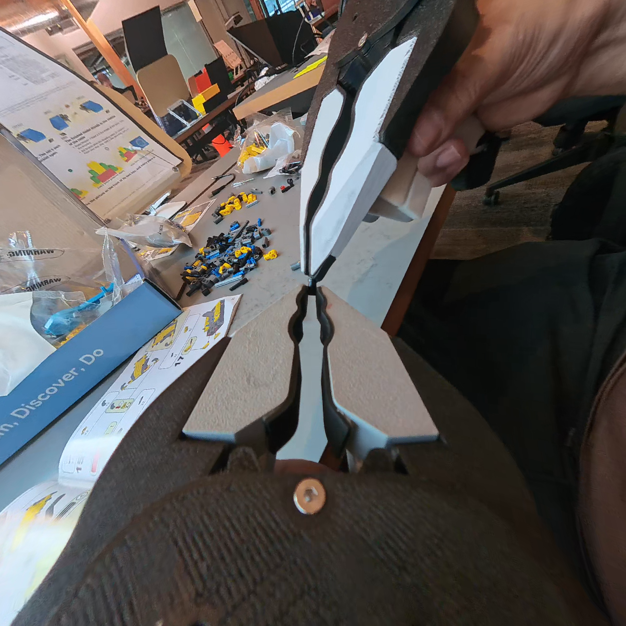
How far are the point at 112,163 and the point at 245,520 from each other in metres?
0.71

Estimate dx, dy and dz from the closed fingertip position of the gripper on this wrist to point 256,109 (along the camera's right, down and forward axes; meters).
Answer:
(-0.173, -0.608, 0.653)

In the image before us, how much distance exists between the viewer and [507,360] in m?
0.24

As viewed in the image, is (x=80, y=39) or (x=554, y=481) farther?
(x=80, y=39)

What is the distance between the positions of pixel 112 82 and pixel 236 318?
740.1 centimetres

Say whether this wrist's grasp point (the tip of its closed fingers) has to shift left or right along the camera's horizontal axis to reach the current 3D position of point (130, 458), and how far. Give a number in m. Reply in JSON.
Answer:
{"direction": "left", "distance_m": 0.041}

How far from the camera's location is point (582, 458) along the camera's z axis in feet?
0.57

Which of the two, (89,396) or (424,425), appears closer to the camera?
(424,425)

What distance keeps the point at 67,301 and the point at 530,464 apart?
0.41m

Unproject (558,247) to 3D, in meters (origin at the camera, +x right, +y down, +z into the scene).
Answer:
(0.248, -0.067, 0.266)

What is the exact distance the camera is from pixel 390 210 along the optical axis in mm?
138

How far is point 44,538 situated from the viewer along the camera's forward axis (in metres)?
0.16

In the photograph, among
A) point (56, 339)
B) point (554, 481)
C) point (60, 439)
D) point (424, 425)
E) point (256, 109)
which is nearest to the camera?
point (424, 425)

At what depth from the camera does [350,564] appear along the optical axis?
0.04 m

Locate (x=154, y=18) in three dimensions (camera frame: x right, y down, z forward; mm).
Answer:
(-889, -1649, 1469)

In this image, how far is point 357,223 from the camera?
0.12 m

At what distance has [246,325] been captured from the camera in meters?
0.10

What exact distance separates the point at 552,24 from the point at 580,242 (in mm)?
227

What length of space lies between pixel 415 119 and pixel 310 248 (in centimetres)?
6.8

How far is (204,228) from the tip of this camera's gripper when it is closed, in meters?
0.41

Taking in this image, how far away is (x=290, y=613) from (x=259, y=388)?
0.05m

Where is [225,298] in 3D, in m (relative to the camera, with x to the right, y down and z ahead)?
(-0.098, -0.016, 0.294)

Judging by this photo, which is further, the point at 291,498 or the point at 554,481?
the point at 554,481

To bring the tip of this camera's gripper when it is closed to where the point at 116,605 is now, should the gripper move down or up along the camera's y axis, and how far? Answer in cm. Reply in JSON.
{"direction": "down", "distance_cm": 5.7}

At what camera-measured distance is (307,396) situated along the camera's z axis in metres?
0.18

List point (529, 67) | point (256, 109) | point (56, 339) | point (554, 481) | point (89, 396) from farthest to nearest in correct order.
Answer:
point (256, 109), point (56, 339), point (89, 396), point (554, 481), point (529, 67)

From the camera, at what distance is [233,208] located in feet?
1.59
